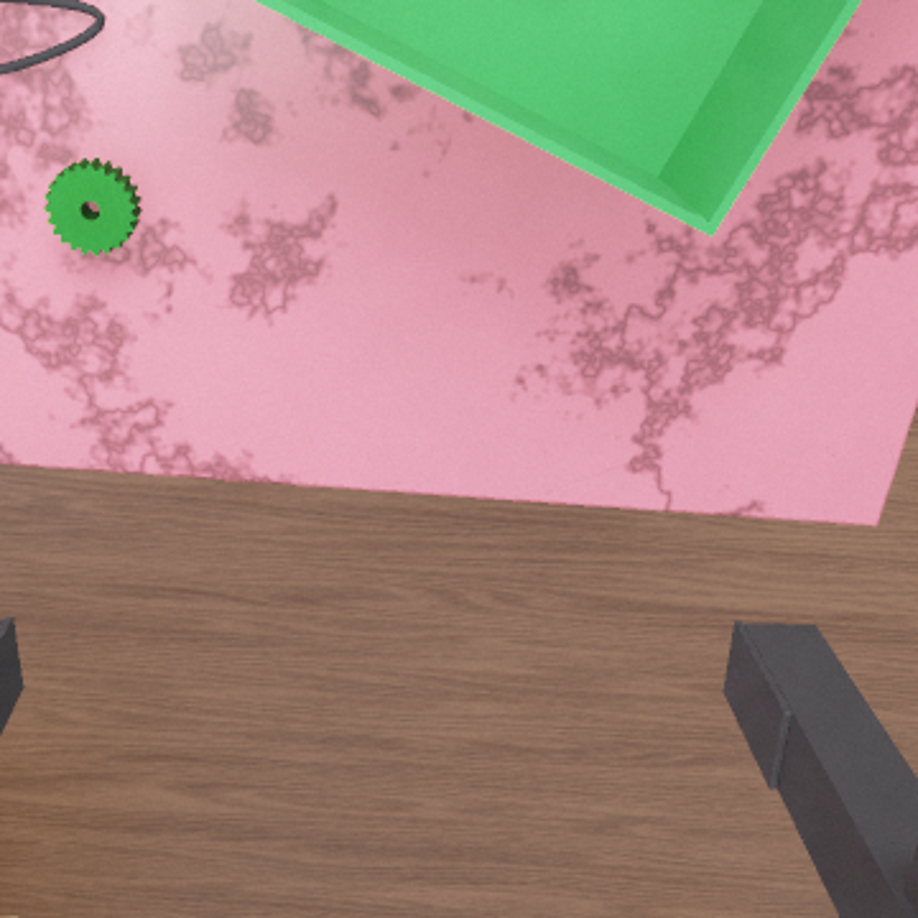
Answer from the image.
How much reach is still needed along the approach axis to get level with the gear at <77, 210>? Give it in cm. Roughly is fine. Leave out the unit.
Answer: 25
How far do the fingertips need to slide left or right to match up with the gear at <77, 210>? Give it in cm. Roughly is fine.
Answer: 10 to the left
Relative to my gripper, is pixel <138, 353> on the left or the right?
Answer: left
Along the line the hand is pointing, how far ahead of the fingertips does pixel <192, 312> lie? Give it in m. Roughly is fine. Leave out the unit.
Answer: 0.26
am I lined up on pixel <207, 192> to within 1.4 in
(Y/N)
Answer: N
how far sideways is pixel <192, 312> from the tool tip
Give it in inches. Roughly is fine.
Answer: 3 to the left
